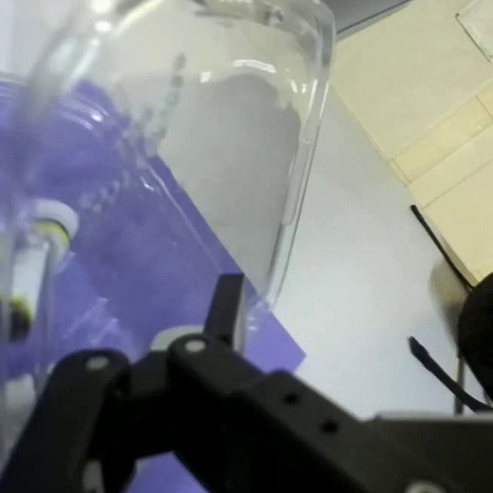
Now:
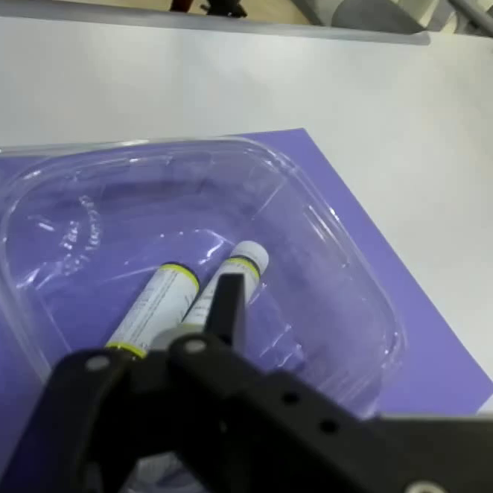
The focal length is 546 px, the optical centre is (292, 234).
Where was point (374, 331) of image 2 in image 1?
[194, 303]
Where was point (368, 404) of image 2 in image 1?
hidden
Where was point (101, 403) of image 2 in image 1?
on the gripper
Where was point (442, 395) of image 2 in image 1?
[260, 365]
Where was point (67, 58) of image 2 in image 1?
out of view
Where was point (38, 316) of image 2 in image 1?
out of view
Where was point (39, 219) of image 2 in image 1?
out of view
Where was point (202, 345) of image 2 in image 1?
on the gripper
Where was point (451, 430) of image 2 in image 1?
on the gripper
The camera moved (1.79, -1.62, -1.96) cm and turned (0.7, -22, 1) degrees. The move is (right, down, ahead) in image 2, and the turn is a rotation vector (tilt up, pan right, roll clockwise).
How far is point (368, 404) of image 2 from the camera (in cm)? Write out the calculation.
Same point in image 1: hidden, so can't triangulate
Estimated depth ≈ 32.3 cm
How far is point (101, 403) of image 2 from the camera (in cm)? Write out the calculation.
Same point in image 1: it moves with the camera, so can't triangulate
Estimated depth ≈ 9.6 cm
